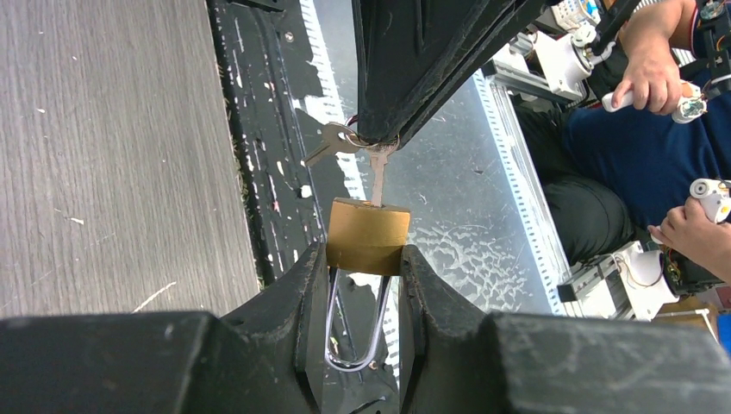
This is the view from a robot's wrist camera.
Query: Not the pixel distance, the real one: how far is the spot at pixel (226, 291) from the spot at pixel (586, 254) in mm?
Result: 718
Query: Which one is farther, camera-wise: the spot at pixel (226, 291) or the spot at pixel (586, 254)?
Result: spot at pixel (586, 254)
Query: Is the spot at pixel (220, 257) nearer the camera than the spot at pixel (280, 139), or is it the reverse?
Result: spot at pixel (220, 257)
